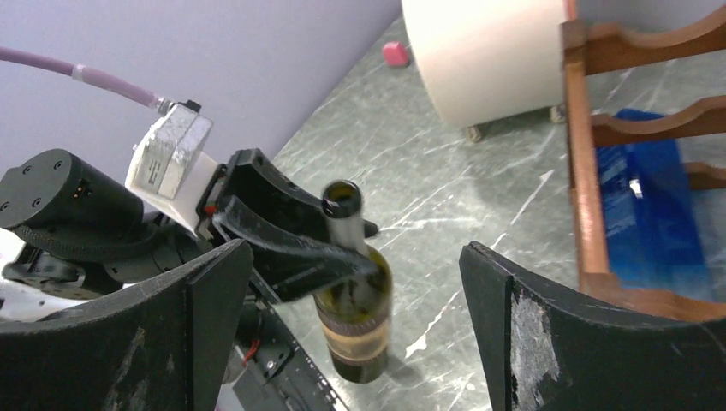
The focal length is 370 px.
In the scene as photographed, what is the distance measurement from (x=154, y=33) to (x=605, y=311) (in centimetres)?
71.0

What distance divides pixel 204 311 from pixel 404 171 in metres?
0.54

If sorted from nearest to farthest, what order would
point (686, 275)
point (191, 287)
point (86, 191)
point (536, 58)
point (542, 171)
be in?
point (191, 287)
point (86, 191)
point (686, 275)
point (536, 58)
point (542, 171)

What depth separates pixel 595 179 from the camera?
9.55 inches

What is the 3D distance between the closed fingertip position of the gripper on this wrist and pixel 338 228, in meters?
0.11

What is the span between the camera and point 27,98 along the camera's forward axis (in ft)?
1.73

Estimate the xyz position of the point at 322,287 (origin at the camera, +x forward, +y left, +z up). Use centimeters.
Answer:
(28.1, 3.6, -6.3)

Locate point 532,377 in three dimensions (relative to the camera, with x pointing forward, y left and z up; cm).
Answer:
(8.6, -3.8, -4.0)

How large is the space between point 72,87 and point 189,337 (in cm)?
64.0

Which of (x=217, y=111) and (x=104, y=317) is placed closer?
(x=104, y=317)

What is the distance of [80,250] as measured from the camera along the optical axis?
0.24m

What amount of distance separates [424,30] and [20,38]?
540mm

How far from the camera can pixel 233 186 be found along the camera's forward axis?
0.26m

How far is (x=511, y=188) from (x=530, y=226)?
0.07 meters

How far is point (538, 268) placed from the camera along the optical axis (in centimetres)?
46.8

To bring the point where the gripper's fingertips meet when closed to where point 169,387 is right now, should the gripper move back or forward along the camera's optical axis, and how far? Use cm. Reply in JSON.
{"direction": "back", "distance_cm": 5.9}

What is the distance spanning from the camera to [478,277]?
12.7cm

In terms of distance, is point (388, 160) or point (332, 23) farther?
point (332, 23)

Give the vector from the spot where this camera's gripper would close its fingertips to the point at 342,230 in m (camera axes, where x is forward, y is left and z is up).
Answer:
(0.113, 0.014, 0.000)

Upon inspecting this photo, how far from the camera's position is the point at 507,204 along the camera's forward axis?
20.69 inches

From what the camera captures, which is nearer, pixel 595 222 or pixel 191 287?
pixel 191 287

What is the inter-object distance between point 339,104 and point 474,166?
352 millimetres

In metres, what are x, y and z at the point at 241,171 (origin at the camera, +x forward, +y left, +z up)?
(0.262, 0.091, 0.023)

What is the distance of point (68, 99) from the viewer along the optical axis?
555mm

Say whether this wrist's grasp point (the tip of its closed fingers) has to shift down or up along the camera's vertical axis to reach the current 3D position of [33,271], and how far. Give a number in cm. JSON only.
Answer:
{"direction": "down", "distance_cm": 3.4}

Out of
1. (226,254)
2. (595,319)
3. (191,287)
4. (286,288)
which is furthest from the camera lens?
(286,288)

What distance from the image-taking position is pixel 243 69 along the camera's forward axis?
705 millimetres
